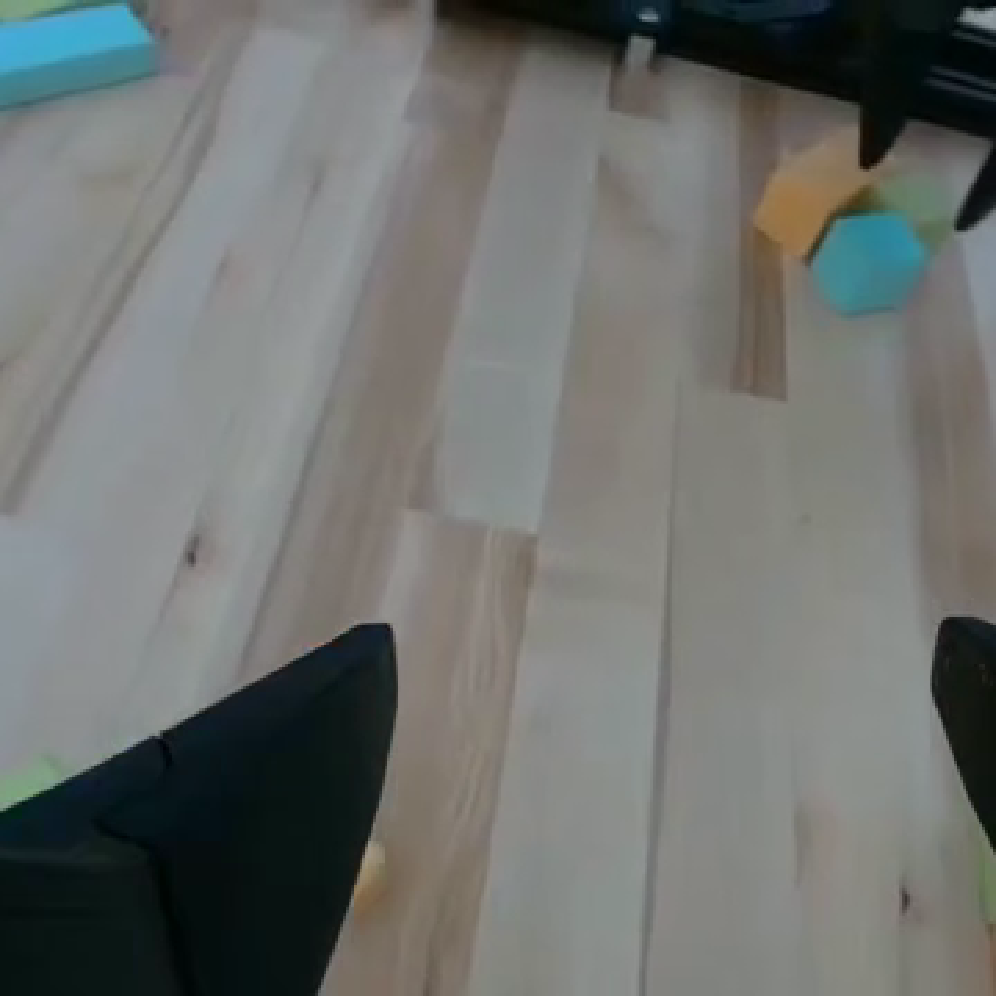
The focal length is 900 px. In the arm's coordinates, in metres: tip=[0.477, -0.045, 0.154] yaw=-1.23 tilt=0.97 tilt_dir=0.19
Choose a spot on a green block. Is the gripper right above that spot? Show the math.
Green block: at (903, 192)
Going straight down, the gripper lands at: (500, 911)
Gap right in the image ≈ 0.159 m
Gap up in the image ≈ 0.293 m
Image right, in the arm's axes = (cos(yaw), sin(yaw)) = (cos(-1.23), sin(-1.23)) = (0.334, -0.942)
Image up, in the arm's axes = (-sin(yaw), cos(yaw)) = (0.942, 0.334)
Move = gap right · image right + gap up · image up = 0.159 · (0.334, -0.942) + 0.293 · (0.942, 0.334) = (0.329, -0.052) m
Goal = tip + move = (0.477, -0.045) + (0.329, -0.052) = (0.806, -0.097) m
Distance to move = √(0.329² + (-0.052)²) = 0.333 m
Lined up (within 0.02 m)? 0.333 ≥ 0.02, so no
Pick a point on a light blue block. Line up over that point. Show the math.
Light blue block: at (867, 264)
Going straight down, the gripper lands at: (500, 911)
Gap right in the image ≈ 0.132 m
Gap up in the image ≈ 0.242 m
Image right, in the arm's axes = (cos(yaw), sin(yaw)) = (cos(-1.23), sin(-1.23)) = (0.334, -0.942)
Image up, in the arm's axes = (-sin(yaw), cos(yaw)) = (0.942, 0.334)
Move = gap right · image right + gap up · image up = 0.132 · (0.334, -0.942) + 0.242 · (0.942, 0.334) = (0.272, -0.044) m
Goal = tip + move = (0.477, -0.045) + (0.272, -0.044) = (0.749, -0.089) m
Distance to move = √(0.272² + (-0.044)²) = 0.276 m
Lined up before the move (within 0.02 m)? 0.276 ≥ 0.02, so no
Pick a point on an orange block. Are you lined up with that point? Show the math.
Orange block: at (817, 189)
Going straight down, the gripper lands at: (500, 911)
Gap right in the image ≈ 0.115 m
Gap up in the image ≈ 0.279 m
Image right, in the arm's axes = (cos(yaw), sin(yaw)) = (cos(-1.23), sin(-1.23)) = (0.334, -0.942)
Image up, in the arm's axes = (-sin(yaw), cos(yaw)) = (0.942, 0.334)
Move = gap right · image right + gap up · image up = 0.115 · (0.334, -0.942) + 0.279 · (0.942, 0.334) = (0.301, -0.015) m
Goal = tip + move = (0.477, -0.045) + (0.301, -0.015) = (0.778, -0.060) m
Distance to move = √(0.301² + (-0.015)²) = 0.301 m
Lined up (within 0.02 m)? 0.301 ≥ 0.02, so no
